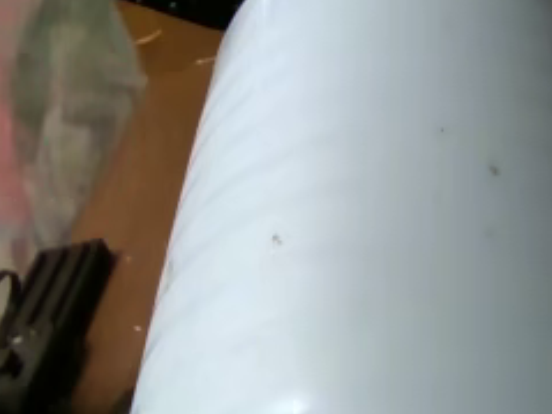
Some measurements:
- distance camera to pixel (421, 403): 60 mm
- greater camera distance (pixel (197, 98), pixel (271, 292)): pixel (197, 98)
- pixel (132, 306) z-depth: 638 mm
